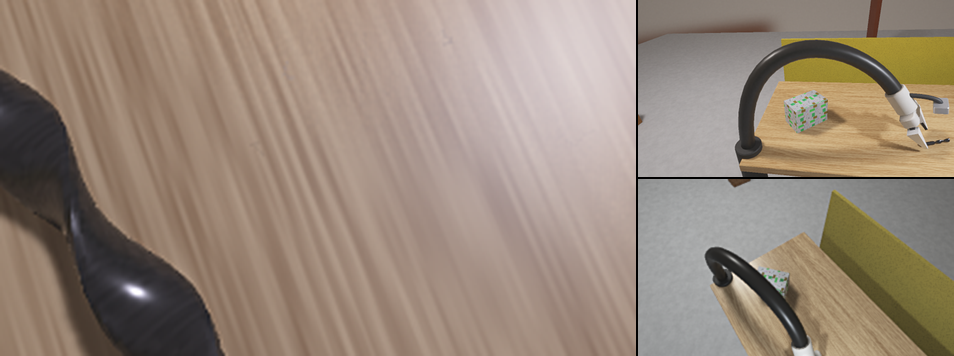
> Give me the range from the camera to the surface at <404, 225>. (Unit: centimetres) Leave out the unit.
15
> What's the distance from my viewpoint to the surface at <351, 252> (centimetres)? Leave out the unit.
15
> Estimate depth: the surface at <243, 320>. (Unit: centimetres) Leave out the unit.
15
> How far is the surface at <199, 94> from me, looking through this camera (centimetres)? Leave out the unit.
16
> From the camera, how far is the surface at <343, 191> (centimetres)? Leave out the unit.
15
